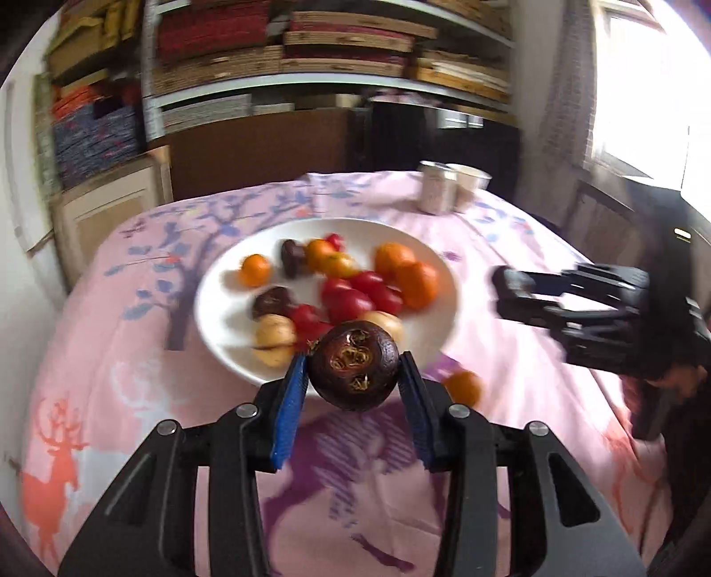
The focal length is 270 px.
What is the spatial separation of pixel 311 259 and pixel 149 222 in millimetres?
396

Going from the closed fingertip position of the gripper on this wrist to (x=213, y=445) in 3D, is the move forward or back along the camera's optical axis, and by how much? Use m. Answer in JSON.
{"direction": "back", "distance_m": 0.074}

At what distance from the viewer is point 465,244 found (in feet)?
1.283

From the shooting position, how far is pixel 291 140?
98.5 cm

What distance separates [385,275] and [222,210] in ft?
1.150

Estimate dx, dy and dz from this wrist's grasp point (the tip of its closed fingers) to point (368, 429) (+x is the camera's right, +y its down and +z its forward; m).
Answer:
(0.012, 0.065, 0.050)

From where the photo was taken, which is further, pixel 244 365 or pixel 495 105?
pixel 495 105

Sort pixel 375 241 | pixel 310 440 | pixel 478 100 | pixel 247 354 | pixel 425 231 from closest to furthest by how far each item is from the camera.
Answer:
1. pixel 310 440
2. pixel 247 354
3. pixel 375 241
4. pixel 425 231
5. pixel 478 100

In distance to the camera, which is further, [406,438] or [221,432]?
[406,438]

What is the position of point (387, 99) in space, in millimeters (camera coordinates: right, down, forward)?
(168, -910, 1047)

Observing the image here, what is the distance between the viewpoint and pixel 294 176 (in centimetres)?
106.9

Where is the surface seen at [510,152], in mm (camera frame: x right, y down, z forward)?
(904, -798, 1216)

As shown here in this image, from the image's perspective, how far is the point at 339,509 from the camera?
5.25 inches

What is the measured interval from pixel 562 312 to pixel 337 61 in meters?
1.225

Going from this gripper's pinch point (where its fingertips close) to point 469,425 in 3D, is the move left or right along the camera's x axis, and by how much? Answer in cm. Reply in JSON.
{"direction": "right", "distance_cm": 3.3}

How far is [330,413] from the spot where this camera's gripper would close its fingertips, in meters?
0.083

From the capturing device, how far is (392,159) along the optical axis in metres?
1.079

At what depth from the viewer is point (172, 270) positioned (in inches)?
12.31

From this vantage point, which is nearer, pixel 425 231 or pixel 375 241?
pixel 375 241

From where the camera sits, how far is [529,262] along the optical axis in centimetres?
35.6

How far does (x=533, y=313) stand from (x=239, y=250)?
296mm

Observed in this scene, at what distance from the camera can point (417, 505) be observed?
135mm

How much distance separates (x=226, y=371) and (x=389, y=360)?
0.160 metres

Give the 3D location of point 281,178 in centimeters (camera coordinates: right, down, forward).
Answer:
(-29.8, -48.0, 105.3)

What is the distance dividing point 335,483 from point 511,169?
66.74 inches

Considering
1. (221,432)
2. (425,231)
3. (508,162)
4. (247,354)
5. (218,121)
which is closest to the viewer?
(221,432)

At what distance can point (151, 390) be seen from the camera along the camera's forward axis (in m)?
0.180
